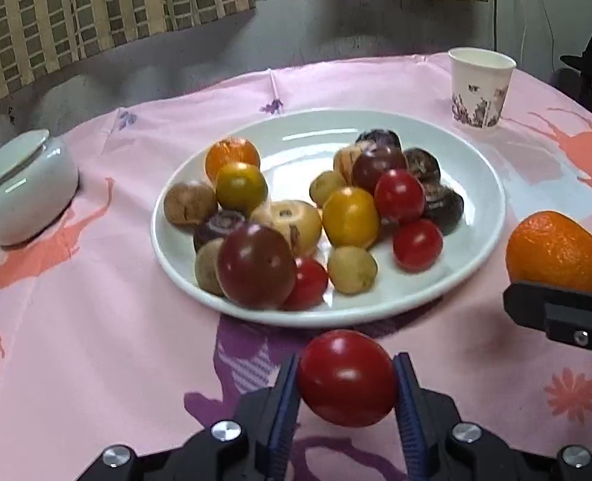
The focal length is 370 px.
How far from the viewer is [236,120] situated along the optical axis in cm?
41.2

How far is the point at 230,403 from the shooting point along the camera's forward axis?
0.576 ft

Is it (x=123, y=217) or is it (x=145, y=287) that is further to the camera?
(x=123, y=217)

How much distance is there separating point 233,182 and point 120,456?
0.21m

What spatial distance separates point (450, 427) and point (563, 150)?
35.8cm

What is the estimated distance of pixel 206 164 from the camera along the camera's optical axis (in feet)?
0.97

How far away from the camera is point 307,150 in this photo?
336mm

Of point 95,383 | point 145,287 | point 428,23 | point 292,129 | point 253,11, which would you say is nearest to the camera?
point 95,383

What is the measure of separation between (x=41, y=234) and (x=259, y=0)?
792mm

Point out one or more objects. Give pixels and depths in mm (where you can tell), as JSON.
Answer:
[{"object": "worktop", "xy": [104, 368], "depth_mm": 199}, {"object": "red tomato", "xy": [348, 387], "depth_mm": 97}, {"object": "plate", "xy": [471, 245]}]

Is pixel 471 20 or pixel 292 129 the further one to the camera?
pixel 471 20

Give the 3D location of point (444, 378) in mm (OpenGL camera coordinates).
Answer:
(75, -70, -169)

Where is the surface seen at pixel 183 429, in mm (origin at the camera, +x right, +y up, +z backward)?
(-61, -95, -166)

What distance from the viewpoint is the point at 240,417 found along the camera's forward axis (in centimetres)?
8.6

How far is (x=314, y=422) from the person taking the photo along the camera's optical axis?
16.3 cm

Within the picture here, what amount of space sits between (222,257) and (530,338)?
0.17 m

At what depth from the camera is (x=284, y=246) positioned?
174mm

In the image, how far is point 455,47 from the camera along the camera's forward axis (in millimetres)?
944
